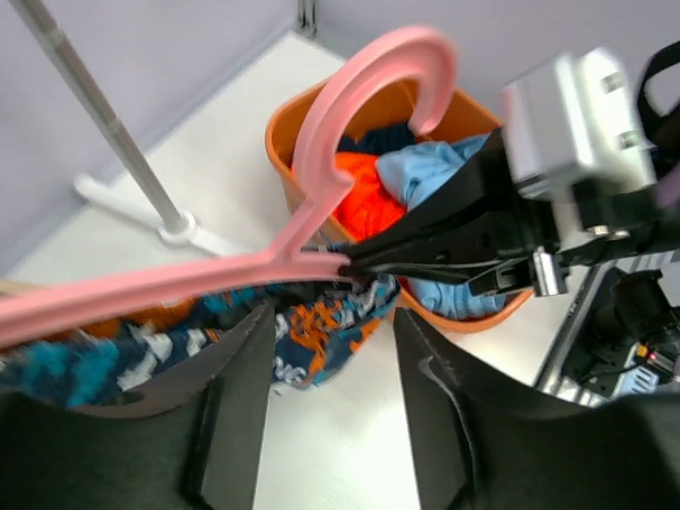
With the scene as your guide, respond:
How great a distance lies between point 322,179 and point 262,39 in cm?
81.7

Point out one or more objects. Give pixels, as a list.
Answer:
- hanger (318, 175)

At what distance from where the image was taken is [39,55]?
536 mm

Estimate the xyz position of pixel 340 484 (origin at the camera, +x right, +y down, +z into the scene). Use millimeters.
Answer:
(1, 283, 533)

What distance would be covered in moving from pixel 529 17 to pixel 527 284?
2.090 ft

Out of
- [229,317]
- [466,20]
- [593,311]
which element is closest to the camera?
[229,317]

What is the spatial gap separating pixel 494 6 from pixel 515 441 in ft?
2.644

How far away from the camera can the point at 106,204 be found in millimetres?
679

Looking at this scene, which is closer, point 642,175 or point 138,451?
point 138,451

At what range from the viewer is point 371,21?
0.864 m

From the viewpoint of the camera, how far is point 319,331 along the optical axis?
0.288m

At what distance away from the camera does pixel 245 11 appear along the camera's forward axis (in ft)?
2.602

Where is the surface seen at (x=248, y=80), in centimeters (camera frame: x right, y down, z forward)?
(-17.3, -33.2, 82.9)

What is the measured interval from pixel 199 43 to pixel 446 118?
436 mm

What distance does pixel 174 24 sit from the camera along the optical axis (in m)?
0.677

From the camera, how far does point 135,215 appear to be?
669 mm

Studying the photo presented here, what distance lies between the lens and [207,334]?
0.710 ft

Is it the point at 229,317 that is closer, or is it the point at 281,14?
the point at 229,317
